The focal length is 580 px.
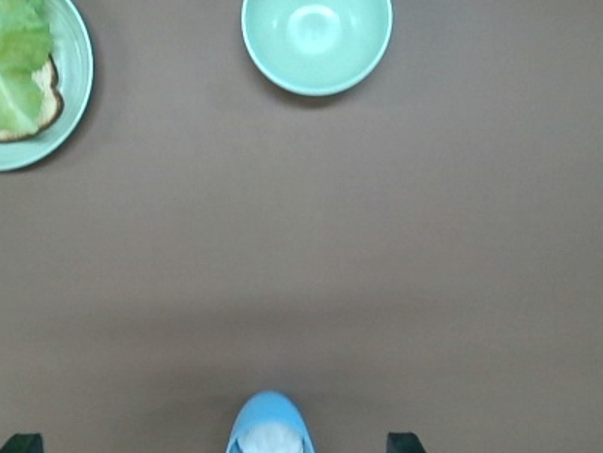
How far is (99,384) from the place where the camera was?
58.5cm

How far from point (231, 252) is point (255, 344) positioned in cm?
9.8

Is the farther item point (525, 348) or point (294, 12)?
point (525, 348)

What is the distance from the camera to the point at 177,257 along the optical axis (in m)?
0.58

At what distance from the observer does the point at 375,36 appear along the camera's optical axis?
0.55m

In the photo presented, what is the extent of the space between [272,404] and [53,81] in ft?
1.24

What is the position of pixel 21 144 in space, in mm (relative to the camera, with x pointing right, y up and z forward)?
(-278, 81, 554)

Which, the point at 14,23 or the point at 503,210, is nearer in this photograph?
the point at 14,23

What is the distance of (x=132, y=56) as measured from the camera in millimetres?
566

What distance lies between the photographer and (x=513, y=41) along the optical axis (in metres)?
0.59

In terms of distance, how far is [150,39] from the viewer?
0.57 metres

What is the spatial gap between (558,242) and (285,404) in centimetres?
32.1

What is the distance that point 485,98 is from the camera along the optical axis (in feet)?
1.96

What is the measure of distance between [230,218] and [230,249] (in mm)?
32

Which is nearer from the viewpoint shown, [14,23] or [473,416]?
[14,23]

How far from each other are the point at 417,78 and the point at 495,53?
8.2 centimetres

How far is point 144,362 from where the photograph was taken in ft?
1.93

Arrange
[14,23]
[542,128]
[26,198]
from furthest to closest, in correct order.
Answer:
[542,128] → [26,198] → [14,23]

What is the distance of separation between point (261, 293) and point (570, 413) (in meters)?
0.35

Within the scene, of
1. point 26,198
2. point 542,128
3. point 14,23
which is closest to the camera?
point 14,23

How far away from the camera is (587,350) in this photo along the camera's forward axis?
0.62 m

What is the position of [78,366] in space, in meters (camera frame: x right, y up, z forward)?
(-0.231, -0.145, 0.582)

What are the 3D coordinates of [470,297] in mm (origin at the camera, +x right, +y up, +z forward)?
(171, -73, 609)
